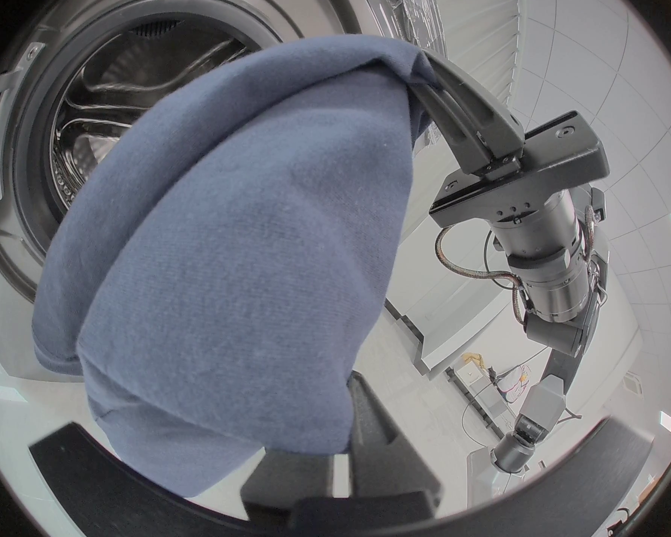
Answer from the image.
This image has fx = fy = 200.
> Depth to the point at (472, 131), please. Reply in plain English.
The z-distance from the camera to the point at (472, 131) is 0.071 m.
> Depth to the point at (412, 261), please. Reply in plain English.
The z-distance from the camera to the point at (412, 261) is 2.360 m.
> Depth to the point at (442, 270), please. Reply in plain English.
The z-distance from the camera to the point at (442, 270) is 2.201 m.
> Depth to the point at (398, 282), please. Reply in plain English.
The z-distance from the camera to the point at (398, 282) is 2.420 m.
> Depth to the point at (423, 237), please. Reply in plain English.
The z-distance from the camera to the point at (423, 237) is 2.312 m.
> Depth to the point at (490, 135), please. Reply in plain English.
The z-distance from the camera to the point at (490, 135) is 0.066 m.
